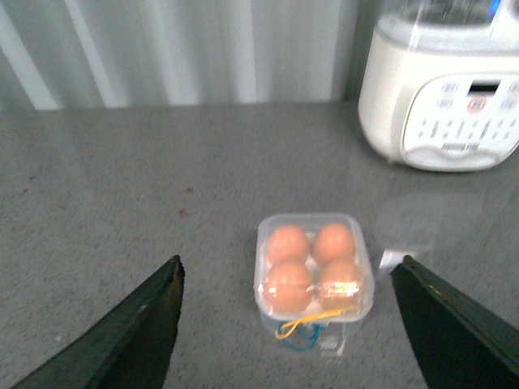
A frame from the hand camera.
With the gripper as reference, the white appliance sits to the right.
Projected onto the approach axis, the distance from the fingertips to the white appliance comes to 315 millimetres.
